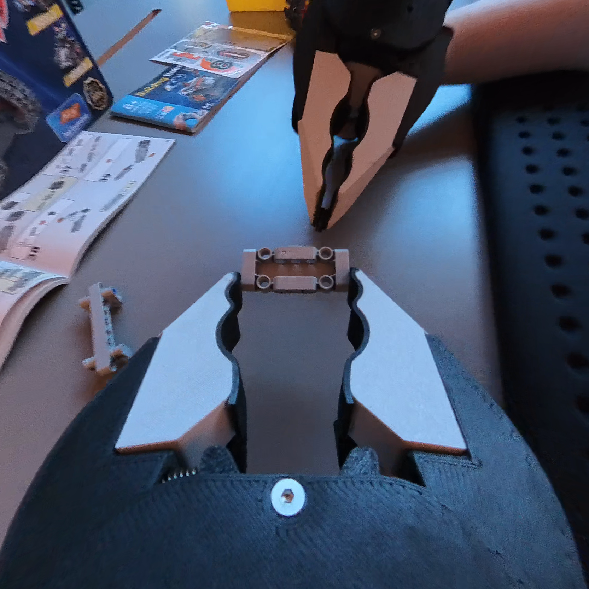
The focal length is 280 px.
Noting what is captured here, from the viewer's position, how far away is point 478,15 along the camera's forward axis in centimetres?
23.6

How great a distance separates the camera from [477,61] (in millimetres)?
254

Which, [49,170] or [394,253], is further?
[49,170]

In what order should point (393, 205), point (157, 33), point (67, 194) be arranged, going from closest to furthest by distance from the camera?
point (393, 205) < point (67, 194) < point (157, 33)

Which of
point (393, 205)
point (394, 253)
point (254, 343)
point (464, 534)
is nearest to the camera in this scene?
point (464, 534)

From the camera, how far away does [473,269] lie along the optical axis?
0.652ft

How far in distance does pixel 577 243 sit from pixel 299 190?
7.80 inches

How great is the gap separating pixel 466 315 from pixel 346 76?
0.547 ft

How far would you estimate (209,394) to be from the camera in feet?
0.240

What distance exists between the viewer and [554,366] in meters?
0.143

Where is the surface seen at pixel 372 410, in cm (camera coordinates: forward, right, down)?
(6.8, 1.9, 2.8)

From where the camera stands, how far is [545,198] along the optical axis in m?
0.196

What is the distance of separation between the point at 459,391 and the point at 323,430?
102 millimetres

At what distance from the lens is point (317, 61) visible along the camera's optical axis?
0.177m

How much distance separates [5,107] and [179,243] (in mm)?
212

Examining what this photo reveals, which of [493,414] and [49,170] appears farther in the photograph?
[49,170]

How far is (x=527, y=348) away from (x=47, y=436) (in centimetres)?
28.1

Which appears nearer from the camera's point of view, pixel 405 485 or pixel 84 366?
pixel 405 485

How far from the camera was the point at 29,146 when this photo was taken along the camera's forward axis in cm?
28.9

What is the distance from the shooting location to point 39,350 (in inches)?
7.90

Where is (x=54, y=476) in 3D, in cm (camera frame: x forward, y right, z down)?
(5.7, -4.8, 3.7)

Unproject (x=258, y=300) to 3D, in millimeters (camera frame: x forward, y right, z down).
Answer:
(204, -26, 5)

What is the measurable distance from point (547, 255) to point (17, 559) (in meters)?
0.248
